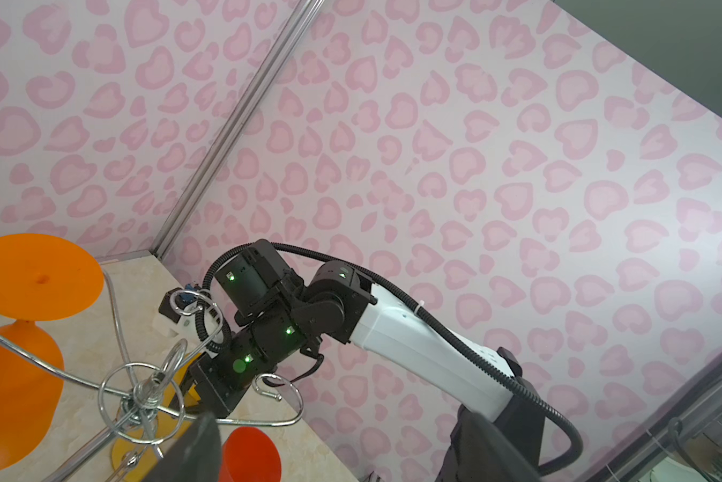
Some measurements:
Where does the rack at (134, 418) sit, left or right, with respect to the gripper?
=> Left.
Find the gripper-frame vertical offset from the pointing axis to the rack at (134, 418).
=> Down 0.119 m.
